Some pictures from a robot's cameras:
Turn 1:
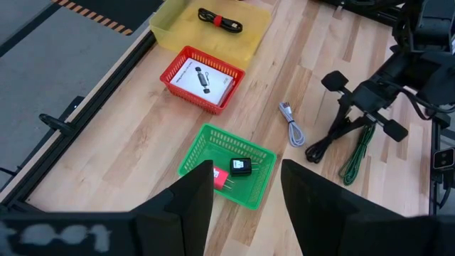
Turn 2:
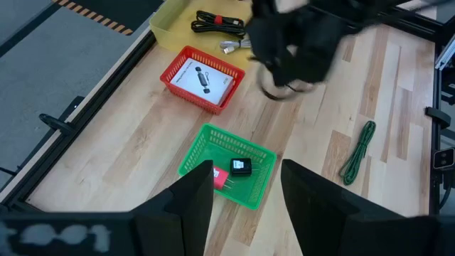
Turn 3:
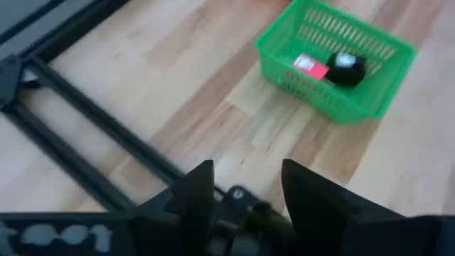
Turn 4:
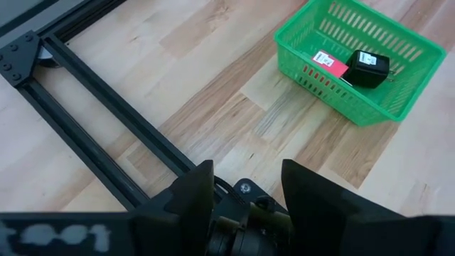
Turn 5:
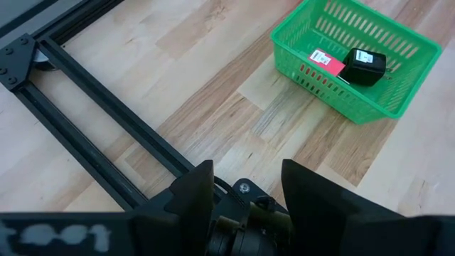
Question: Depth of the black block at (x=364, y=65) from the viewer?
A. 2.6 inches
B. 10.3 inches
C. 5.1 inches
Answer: B

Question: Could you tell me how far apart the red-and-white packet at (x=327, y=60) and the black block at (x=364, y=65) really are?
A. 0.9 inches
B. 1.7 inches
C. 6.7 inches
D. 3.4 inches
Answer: B

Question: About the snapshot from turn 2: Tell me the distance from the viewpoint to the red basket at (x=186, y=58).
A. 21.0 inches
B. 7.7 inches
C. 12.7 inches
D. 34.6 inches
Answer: A

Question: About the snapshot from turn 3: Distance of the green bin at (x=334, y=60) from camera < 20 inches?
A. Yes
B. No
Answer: A

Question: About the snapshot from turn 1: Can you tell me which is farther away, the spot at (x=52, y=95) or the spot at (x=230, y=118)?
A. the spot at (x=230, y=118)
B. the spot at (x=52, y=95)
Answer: B

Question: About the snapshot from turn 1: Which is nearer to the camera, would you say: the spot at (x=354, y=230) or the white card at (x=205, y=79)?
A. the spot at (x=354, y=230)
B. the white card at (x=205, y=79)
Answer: A

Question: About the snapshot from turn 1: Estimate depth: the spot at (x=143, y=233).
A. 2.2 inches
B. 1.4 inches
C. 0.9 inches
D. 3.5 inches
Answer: B

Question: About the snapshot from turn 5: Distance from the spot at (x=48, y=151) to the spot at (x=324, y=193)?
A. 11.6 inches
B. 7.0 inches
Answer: A

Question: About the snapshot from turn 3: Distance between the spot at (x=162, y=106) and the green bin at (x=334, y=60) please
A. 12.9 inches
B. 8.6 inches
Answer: B

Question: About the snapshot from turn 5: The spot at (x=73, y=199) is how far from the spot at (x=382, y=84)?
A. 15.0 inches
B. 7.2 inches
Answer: A

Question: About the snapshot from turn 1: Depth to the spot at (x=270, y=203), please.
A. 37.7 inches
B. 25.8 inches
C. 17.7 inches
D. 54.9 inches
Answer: C

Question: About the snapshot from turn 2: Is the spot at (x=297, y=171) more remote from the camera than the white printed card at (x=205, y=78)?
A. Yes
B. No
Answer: B

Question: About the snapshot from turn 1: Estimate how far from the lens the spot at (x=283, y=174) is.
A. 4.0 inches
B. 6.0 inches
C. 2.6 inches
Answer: A

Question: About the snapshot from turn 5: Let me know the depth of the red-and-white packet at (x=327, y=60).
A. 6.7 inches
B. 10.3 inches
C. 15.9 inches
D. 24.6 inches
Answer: B

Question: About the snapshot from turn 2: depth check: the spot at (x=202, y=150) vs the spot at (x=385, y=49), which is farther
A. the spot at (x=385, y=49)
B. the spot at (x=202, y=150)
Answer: A

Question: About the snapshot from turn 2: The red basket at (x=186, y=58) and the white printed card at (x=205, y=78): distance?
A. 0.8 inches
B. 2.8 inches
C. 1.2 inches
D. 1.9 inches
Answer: B

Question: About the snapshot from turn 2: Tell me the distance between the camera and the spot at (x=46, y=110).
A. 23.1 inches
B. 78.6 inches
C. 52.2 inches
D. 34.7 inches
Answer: C

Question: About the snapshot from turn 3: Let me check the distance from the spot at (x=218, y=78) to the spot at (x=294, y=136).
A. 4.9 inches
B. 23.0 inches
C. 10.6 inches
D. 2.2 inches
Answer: A

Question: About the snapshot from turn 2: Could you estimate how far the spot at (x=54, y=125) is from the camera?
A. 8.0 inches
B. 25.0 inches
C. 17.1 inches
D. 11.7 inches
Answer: C

